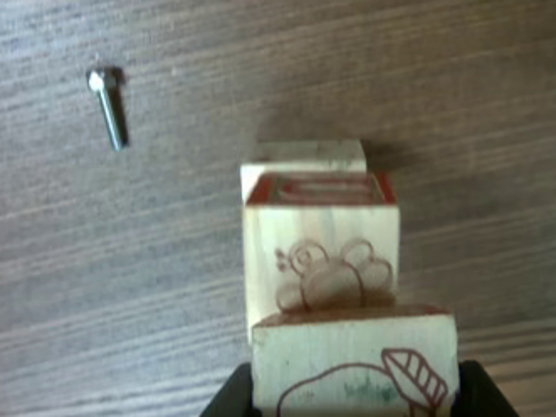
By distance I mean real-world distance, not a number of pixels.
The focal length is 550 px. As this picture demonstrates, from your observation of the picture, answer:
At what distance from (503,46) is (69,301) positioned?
0.152m

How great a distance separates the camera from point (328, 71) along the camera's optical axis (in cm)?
15.4

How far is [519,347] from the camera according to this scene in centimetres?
17.4

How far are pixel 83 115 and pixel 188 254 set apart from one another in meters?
0.050

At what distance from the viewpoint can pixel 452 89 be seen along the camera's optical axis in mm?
152

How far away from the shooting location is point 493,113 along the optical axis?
152mm

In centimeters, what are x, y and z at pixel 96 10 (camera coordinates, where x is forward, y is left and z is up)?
(15.6, 4.8, 5.3)

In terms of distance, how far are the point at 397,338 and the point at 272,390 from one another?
0.020 meters

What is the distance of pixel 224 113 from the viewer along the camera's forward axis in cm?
16.0

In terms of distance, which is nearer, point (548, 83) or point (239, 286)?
point (548, 83)

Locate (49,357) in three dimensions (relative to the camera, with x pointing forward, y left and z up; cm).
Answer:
(18.9, 7.2, -4.7)

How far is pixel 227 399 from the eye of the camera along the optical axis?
80 mm

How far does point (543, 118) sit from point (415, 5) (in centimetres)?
5.0

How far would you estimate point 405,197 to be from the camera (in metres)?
0.162

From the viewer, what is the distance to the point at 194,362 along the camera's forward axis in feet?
0.608

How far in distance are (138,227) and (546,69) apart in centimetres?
13.0

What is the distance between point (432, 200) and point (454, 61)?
42 millimetres

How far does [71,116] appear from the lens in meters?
0.165

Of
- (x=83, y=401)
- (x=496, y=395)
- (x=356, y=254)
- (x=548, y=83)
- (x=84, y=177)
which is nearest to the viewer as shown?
(x=496, y=395)

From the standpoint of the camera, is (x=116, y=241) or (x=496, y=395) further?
(x=116, y=241)

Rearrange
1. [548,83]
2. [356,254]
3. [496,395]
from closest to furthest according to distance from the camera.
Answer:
[496,395], [356,254], [548,83]

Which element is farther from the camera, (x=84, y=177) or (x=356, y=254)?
(x=84, y=177)

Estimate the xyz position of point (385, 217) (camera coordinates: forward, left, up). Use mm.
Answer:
(97, -20, -2)
